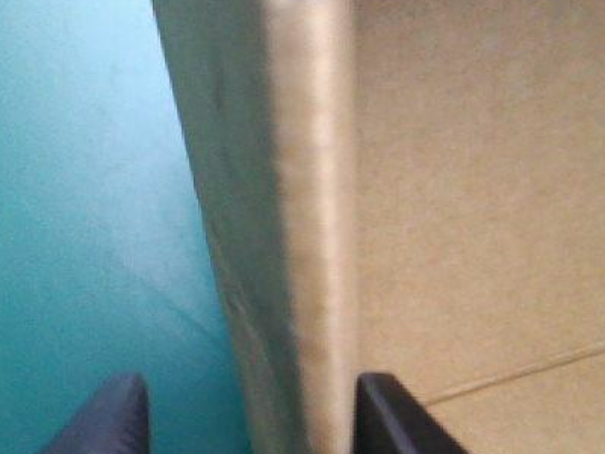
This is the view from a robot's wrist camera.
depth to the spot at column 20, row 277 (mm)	274
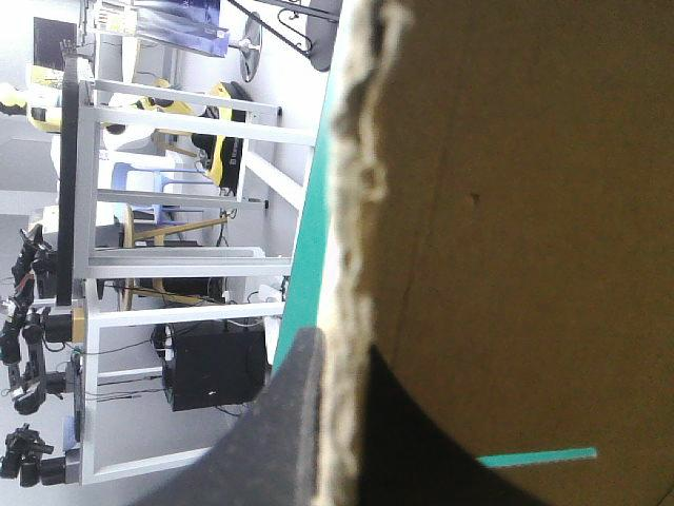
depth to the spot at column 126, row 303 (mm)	2740
